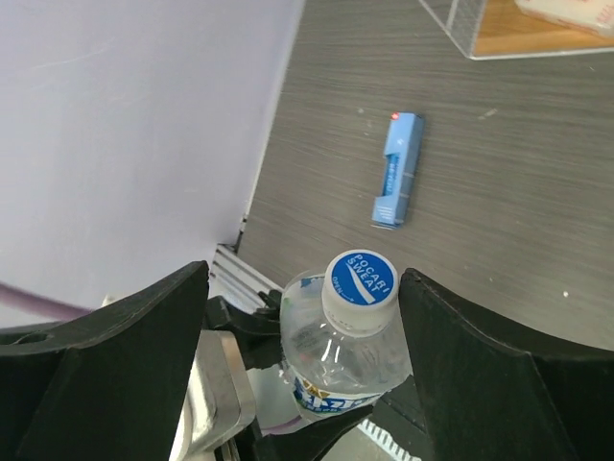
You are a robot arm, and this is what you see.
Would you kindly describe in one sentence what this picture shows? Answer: A gripper with dark fingers is around a clear bottle with a blue-topped cap, with a small blue object lying on a grey wood-look surface beyond it.
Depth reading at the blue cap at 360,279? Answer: approximately 146 millimetres
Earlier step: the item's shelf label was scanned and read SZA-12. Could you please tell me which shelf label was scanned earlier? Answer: SZA-12
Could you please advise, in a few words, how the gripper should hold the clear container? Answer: Gently, without squeezing too hard
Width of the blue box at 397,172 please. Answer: approximately 44 millimetres
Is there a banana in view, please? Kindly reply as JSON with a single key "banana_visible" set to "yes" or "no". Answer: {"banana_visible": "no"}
